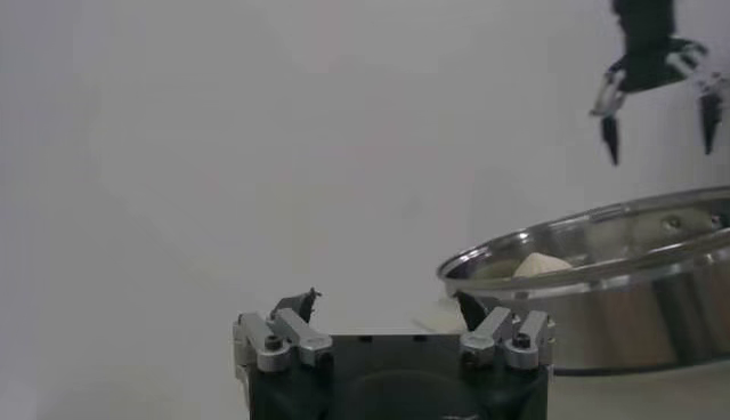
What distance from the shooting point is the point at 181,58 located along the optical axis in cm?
59.4

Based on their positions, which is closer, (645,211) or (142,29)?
(645,211)

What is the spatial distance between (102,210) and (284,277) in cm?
29.0

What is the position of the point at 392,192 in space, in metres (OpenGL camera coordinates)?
(0.050, 0.043, -0.673)

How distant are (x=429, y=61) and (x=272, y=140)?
0.333 meters

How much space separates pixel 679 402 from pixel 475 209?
496 millimetres

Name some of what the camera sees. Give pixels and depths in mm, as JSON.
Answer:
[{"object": "steamer", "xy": [616, 267], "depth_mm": 237}]

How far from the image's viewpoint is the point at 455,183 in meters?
0.708

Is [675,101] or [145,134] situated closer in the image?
[145,134]

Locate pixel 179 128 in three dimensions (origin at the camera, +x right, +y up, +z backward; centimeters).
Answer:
(-29.2, 13.8, -58.8)

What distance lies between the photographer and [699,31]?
89.2cm

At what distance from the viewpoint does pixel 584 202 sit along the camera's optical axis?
0.771m

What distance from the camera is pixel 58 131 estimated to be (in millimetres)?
550

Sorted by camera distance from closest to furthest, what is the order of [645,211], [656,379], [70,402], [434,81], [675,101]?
[656,379], [645,211], [70,402], [434,81], [675,101]

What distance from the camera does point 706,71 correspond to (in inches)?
15.12

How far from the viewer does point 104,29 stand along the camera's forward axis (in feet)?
1.874

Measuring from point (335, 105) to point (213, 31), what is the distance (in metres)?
0.229

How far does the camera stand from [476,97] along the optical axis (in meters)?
0.726
